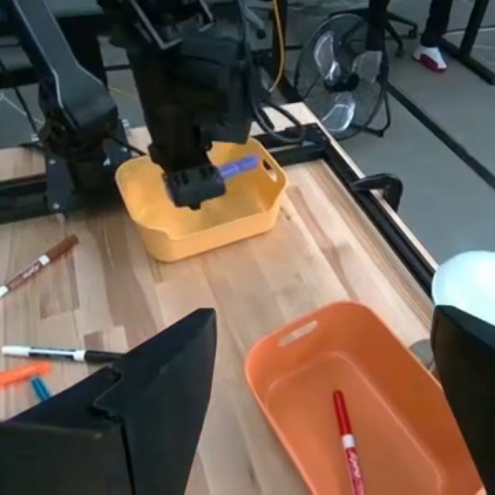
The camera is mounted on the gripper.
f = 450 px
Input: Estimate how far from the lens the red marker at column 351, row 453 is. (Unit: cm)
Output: The red marker at column 351, row 453 appears at a camera distance of 41.7 cm.
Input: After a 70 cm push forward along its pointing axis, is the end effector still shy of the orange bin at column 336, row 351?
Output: No
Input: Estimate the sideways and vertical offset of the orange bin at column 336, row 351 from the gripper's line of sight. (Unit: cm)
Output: Before approaching the orange bin at column 336, row 351, the arm must first move 4.2 cm right and 22.4 cm down.
